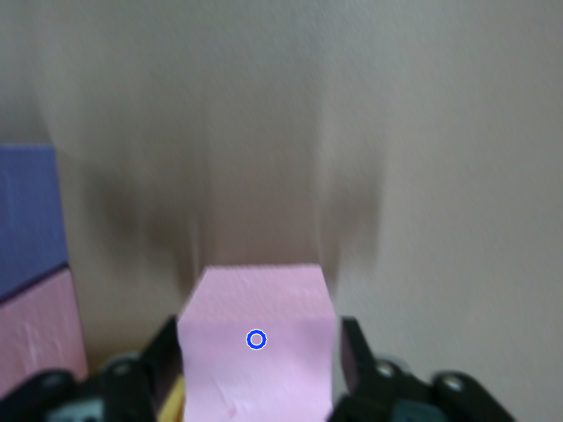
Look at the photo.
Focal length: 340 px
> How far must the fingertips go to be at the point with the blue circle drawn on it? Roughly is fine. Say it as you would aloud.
five centimetres
